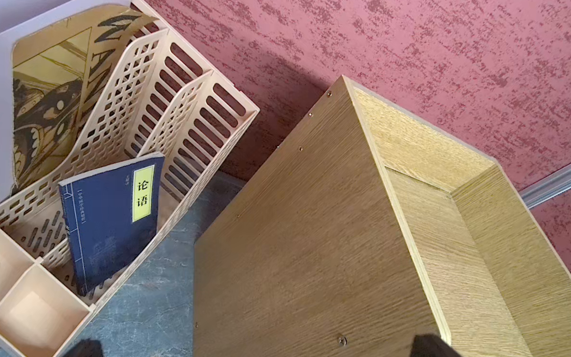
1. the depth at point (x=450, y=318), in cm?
Approximately 37.4 cm.
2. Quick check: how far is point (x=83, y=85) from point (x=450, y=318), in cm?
Approximately 51.5 cm.
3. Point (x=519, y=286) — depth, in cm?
Approximately 45.4 cm.
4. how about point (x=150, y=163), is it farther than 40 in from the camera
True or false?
False.
